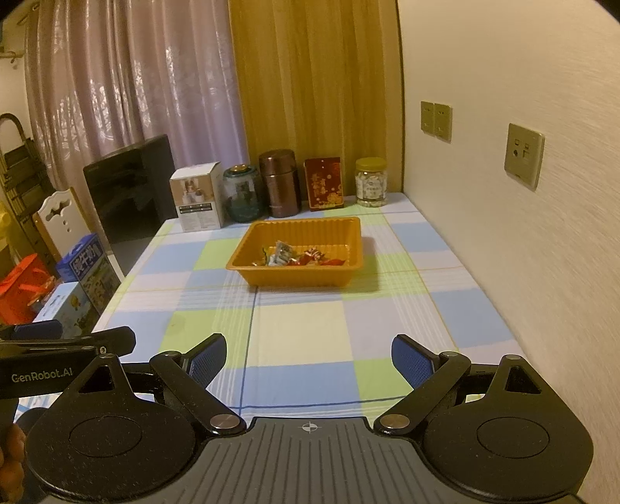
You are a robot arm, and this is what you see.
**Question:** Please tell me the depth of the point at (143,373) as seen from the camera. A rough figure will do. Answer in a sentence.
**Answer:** Looking through the camera, the point at (143,373) is about 3 in away.

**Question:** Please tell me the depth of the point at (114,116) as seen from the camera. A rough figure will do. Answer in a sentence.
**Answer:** Looking through the camera, the point at (114,116) is about 53 in away.

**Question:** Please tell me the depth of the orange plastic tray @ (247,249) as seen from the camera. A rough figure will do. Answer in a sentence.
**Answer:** Looking through the camera, the orange plastic tray @ (247,249) is about 25 in away.

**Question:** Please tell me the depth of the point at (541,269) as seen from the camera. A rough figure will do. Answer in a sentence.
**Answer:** Looking through the camera, the point at (541,269) is about 13 in away.

